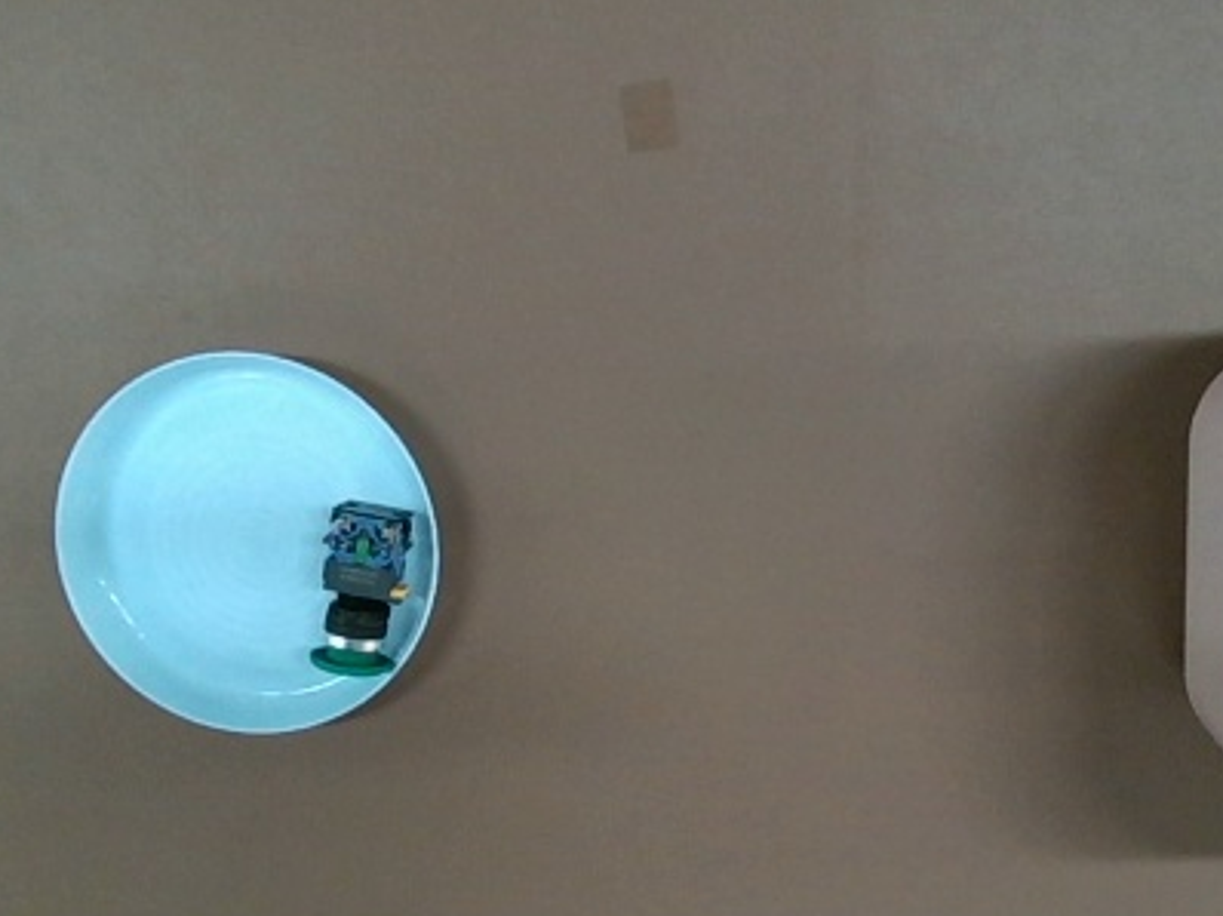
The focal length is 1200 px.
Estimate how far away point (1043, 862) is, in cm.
59.3
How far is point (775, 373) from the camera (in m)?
0.554
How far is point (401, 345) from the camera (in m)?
0.560
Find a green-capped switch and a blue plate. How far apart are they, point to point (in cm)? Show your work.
Green-capped switch: at (367, 588), depth ≈ 55.1 cm
Blue plate: at (173, 542), depth ≈ 57.8 cm
Difference in the image plane ≈ 10.3 cm
Depth difference = 57.8 − 55.1 = 2.7 cm
Straight-line distance = √(difference in the image plane² + depth difference²) = √(10.3² + 2.7²) = 10.6 cm
